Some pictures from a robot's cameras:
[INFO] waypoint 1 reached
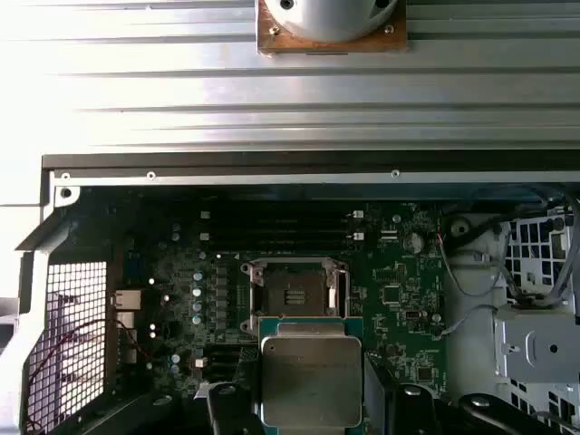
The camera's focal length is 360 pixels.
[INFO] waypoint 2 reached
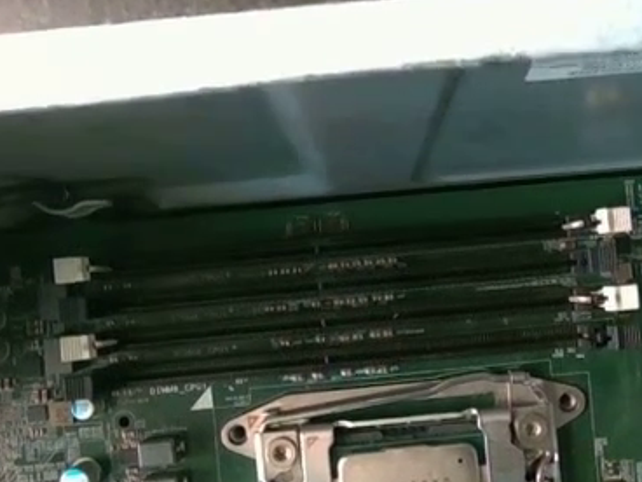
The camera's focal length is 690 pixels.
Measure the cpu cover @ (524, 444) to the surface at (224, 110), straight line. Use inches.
About 5.0 inches.
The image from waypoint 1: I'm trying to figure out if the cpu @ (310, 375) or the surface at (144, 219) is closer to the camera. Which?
The cpu @ (310, 375).
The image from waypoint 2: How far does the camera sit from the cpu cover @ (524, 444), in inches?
About 7.2 inches.
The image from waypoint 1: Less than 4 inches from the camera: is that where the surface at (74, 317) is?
No.
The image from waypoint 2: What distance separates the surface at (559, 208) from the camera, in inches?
About 7.6 inches.
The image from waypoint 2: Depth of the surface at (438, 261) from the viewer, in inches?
About 7.6 inches.
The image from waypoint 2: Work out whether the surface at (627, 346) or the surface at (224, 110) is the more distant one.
The surface at (627, 346).
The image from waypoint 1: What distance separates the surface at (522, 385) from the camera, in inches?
About 12.6 inches.
